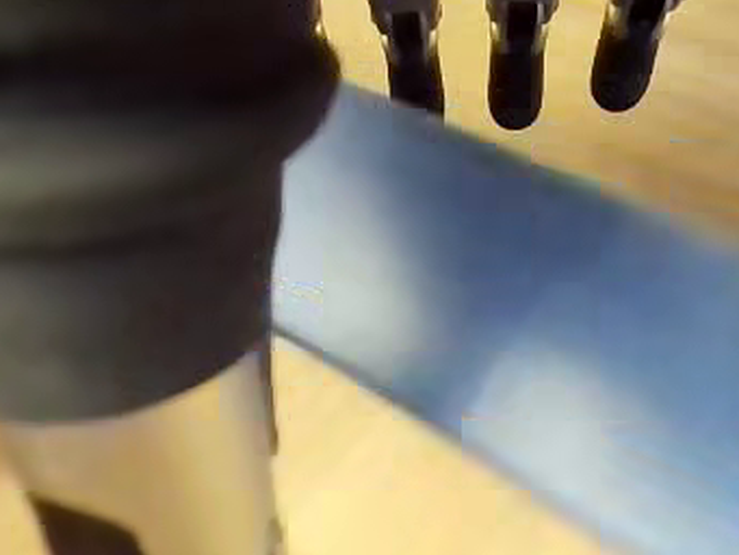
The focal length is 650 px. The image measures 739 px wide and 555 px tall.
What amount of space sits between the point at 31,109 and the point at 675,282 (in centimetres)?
9.7

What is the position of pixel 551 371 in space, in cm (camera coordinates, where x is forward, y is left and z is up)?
(10.5, -2.9, -1.5)

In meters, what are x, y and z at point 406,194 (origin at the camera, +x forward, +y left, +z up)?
(0.130, -0.007, 0.017)

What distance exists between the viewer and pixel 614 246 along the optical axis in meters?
0.114

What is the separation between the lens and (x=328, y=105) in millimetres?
57

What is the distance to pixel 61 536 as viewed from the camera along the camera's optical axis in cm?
7.6

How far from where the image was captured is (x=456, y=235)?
0.122 meters

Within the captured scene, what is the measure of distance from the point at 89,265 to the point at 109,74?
0.054ft

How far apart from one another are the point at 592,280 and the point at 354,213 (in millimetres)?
48

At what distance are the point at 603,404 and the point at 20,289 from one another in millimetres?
80

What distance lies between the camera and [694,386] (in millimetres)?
97

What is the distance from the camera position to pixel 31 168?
48 millimetres

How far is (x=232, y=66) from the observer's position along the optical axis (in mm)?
48

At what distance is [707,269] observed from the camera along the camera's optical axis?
4.23 inches

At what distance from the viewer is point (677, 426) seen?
3.76 inches

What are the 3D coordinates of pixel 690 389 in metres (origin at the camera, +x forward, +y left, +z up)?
(0.097, -0.049, -0.017)
